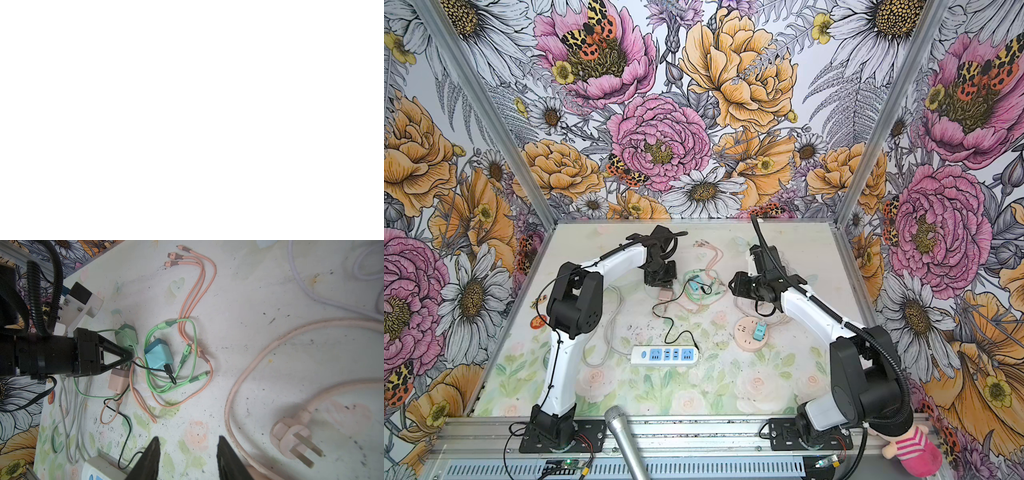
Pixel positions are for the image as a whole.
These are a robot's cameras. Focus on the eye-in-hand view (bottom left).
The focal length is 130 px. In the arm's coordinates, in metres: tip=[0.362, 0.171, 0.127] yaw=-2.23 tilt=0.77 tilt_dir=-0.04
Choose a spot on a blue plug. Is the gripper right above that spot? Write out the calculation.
Blue plug: at (159, 356)
Going straight down, the gripper lands at: (223, 416)
Offset right in the picture ~ -0.103 m
Offset up in the picture ~ 0.085 m
Picture right, in the arm's axes = (cos(yaw), sin(yaw)) = (cos(-2.23), sin(-2.23)) = (-0.612, -0.790)
Picture up, in the arm's axes = (-sin(yaw), cos(yaw)) = (0.790, -0.612)
Move = offset right * picture right + offset up * picture up = -0.103 * (-0.612, -0.790) + 0.085 * (0.790, -0.612) = (0.130, 0.029) m
Goal = tip + move = (0.362, 0.171) + (0.130, 0.029) = (0.492, 0.200) m
Distance to move = sqrt(0.130**2 + 0.029**2) = 0.133 m
Lined up (within 0.02 m)? 0.133 >= 0.02, so no
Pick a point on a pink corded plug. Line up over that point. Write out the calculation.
Pink corded plug: at (291, 439)
Going straight down, the gripper lands at: (223, 416)
Offset right in the picture ~ 0.071 m
Offset up in the picture ~ -0.013 m
Picture right, in the arm's axes = (cos(yaw), sin(yaw)) = (cos(-2.23), sin(-2.23)) = (-0.612, -0.790)
Picture up, in the arm's axes = (-sin(yaw), cos(yaw)) = (0.790, -0.612)
Move = offset right * picture right + offset up * picture up = 0.071 * (-0.612, -0.790) + (-0.013) * (0.790, -0.612) = (-0.054, -0.048) m
Goal = tip + move = (0.362, 0.171) + (-0.054, -0.048) = (0.308, 0.123) m
Distance to move = sqrt((-0.054)**2 + (-0.048)**2) = 0.072 m
Lined up already (within 0.02 m)? 0.072 >= 0.02, so no
